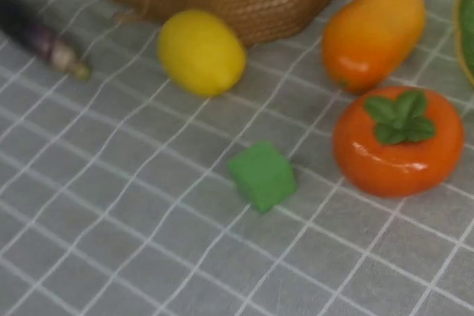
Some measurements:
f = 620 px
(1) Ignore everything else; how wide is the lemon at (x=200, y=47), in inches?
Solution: 3.0 in, roughly.
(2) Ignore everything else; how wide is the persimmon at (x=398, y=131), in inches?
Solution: 3.4 in, roughly.
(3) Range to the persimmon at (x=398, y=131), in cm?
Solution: Estimated at 41.9 cm.
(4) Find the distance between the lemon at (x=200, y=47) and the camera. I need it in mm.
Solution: Maybe 504 mm.
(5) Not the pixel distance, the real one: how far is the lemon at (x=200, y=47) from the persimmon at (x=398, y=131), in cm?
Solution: Around 18.0 cm, point to point.
